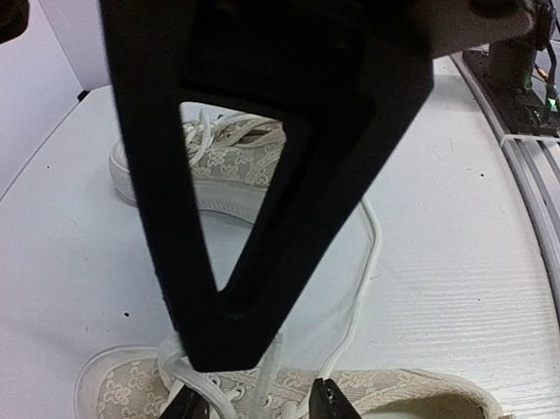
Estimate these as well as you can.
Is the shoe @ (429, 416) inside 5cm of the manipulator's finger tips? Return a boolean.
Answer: false
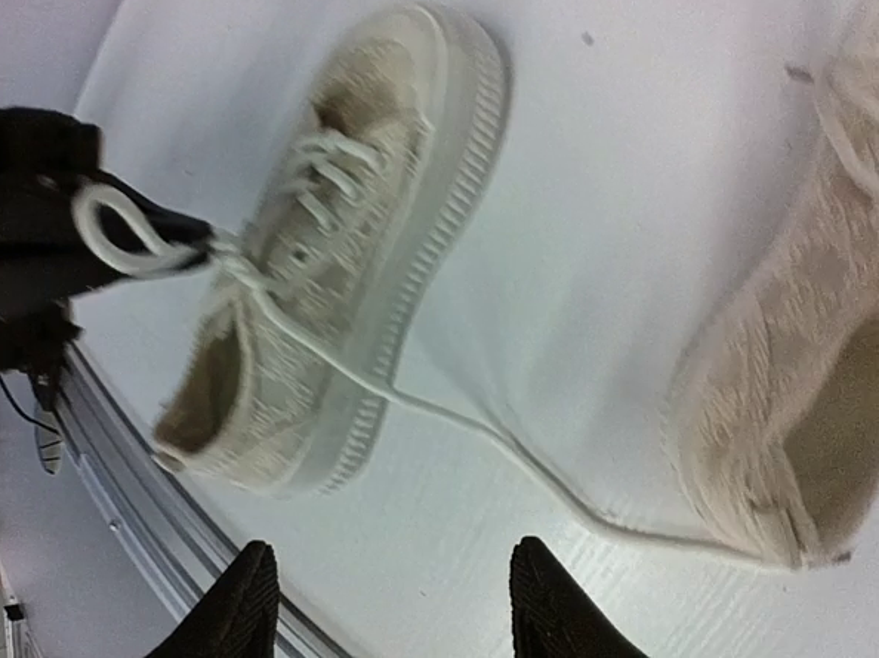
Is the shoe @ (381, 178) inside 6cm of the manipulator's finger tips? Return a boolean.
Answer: false
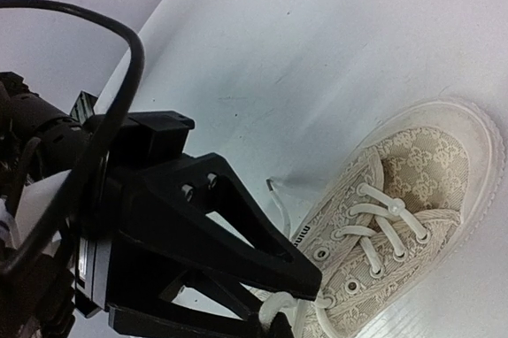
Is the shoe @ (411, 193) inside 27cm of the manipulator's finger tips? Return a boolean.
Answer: true
